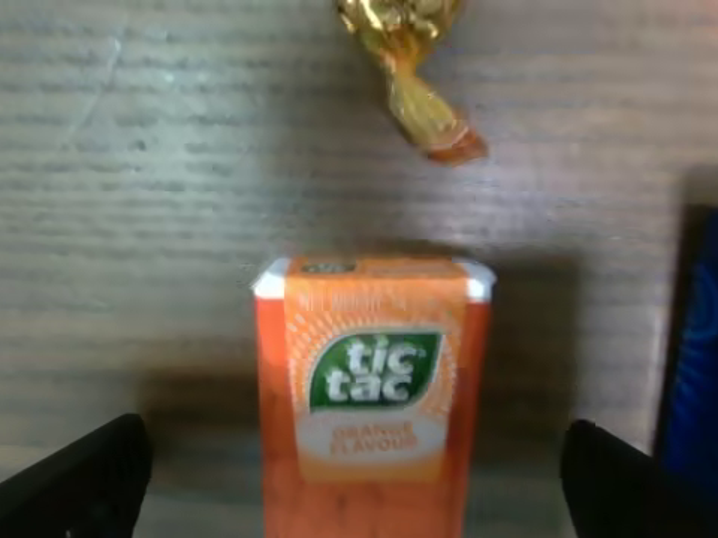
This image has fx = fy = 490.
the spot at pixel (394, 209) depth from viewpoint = 0.087 m.
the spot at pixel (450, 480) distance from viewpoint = 0.088 m.
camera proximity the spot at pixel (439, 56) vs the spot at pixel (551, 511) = The spot at pixel (439, 56).
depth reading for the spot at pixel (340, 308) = 0.077 m.
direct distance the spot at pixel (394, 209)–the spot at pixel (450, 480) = 0.050 m.
